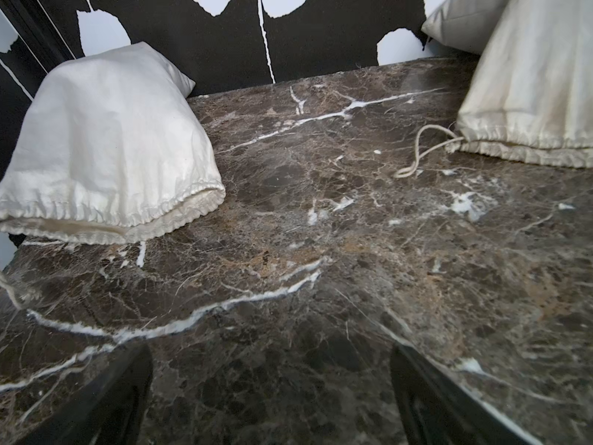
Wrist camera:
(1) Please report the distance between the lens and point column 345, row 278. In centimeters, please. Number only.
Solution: 17.8
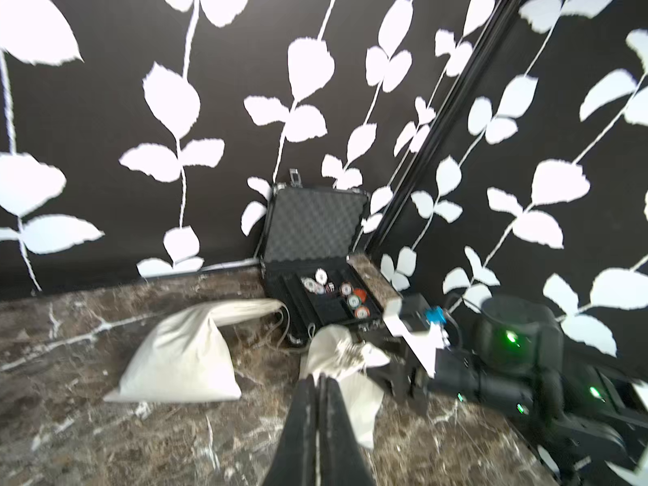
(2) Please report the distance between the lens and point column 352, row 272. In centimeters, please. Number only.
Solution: 84.3
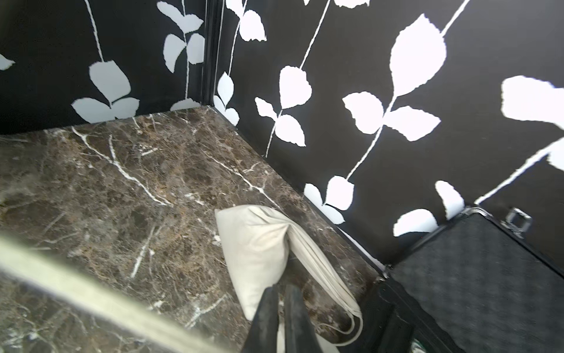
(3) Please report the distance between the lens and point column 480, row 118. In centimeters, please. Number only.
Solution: 30.0
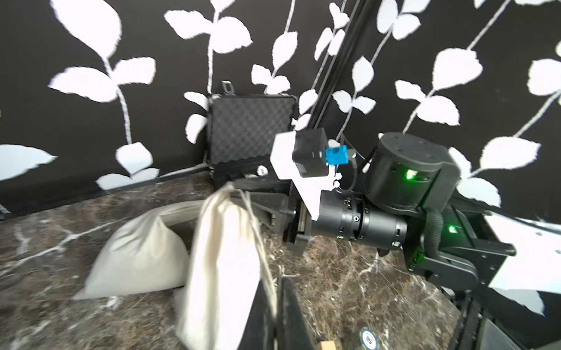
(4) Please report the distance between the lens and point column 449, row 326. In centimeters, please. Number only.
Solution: 57.0
